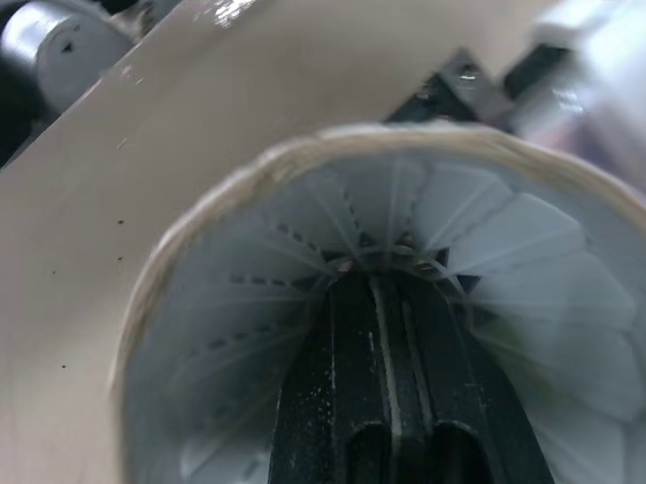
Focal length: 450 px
**Distance from camera: which is greater, the spot at (132,178) or the spot at (382,330)? Answer in JSON.**
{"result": "spot at (132,178)"}

**I want to know how far the white feathered shuttlecock at pixel (523,252) is from the camera. Answer in m. Answer in JSON.**
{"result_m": 0.072}

**depth from camera for the spot at (463,0)
Answer in m. Answer in JSON.**
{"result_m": 0.216}

